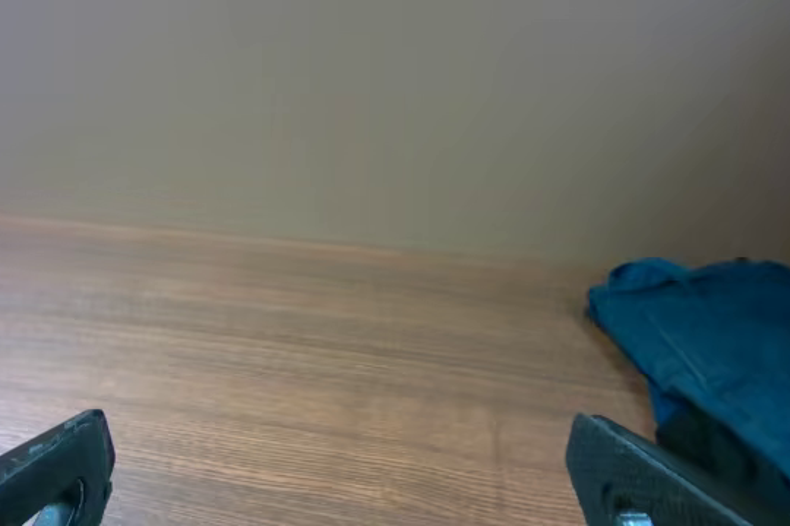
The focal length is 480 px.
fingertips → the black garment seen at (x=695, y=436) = 33.3 cm
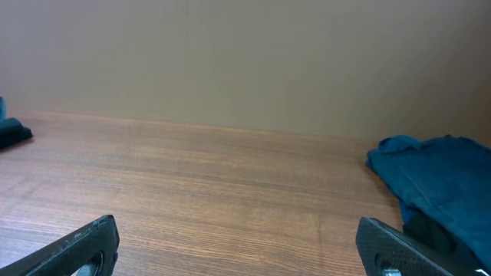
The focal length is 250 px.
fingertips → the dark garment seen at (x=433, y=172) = 44.3 cm
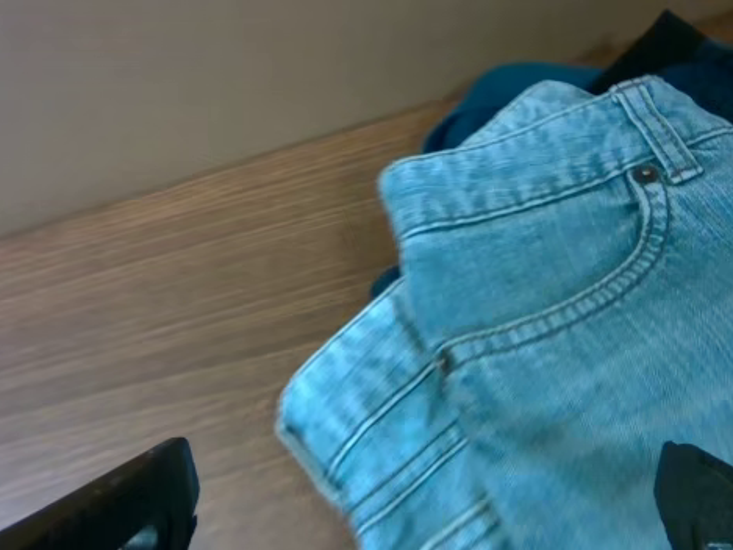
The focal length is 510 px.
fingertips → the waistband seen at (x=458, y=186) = 13.3 cm
